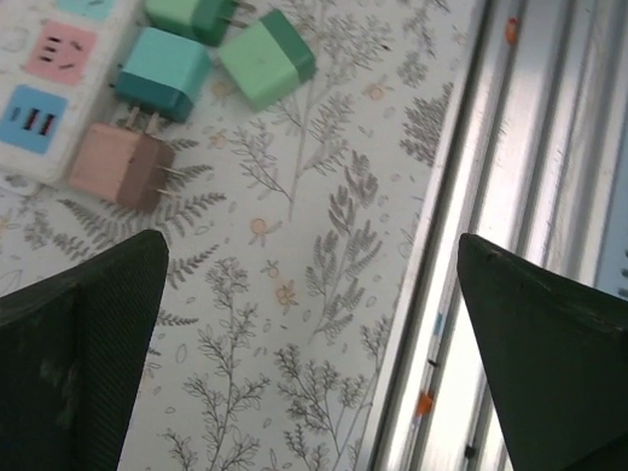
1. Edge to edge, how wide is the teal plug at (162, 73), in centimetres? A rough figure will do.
4 centimetres
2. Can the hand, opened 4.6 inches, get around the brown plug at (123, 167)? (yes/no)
yes
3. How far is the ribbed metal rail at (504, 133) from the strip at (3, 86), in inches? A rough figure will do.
12 inches
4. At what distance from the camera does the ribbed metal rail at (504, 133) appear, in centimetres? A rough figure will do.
28 centimetres
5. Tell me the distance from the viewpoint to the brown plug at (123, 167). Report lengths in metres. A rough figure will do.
0.26 metres
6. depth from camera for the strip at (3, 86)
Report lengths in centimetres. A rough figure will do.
27 centimetres
